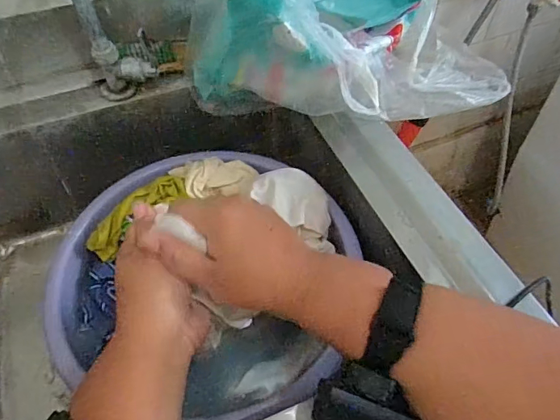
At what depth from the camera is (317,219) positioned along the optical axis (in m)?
0.506

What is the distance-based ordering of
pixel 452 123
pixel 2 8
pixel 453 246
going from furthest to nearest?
pixel 452 123
pixel 2 8
pixel 453 246

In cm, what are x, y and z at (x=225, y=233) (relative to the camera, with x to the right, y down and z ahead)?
(-3.8, 1.6, 31.5)

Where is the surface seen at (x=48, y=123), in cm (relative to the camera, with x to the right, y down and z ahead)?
(-27.9, -10.4, 53.3)

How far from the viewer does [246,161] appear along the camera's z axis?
0.567 m

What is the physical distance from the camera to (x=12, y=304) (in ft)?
1.931

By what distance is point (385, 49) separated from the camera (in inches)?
20.11

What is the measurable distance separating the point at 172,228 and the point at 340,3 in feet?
1.118

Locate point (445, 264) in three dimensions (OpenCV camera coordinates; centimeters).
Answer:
(15.0, 4.9, 42.0)

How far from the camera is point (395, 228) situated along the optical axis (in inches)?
17.56

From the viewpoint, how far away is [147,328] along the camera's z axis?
0.311 metres

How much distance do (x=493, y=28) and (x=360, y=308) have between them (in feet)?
2.737

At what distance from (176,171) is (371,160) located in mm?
239

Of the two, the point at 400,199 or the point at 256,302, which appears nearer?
the point at 256,302

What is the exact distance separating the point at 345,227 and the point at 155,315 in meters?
0.264

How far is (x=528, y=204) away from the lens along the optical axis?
1044 mm

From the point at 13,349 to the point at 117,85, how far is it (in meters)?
0.352

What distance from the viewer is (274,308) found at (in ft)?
1.042

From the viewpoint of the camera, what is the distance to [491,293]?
39.8 cm

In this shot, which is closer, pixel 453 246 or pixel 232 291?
pixel 232 291

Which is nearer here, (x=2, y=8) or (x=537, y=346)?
(x=537, y=346)

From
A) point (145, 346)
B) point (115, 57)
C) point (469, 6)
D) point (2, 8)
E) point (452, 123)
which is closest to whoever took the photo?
point (145, 346)

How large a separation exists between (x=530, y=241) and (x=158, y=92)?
36.36 inches
